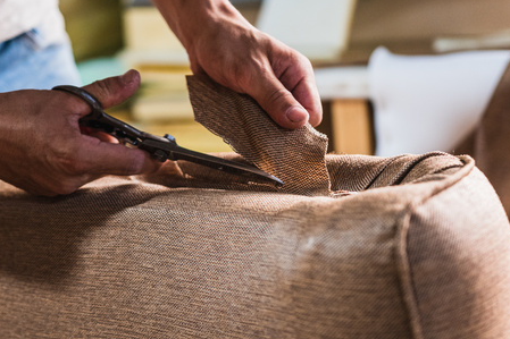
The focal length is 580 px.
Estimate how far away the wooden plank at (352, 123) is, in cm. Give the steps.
Endpoints: (352, 98), (352, 154)
Real size ≈ 12.4 cm
Apparent size = 154 - 98 = 56 px
Distance = focal length × real size / apparent size = 580 × 12.4 / 56 = 128.4 cm
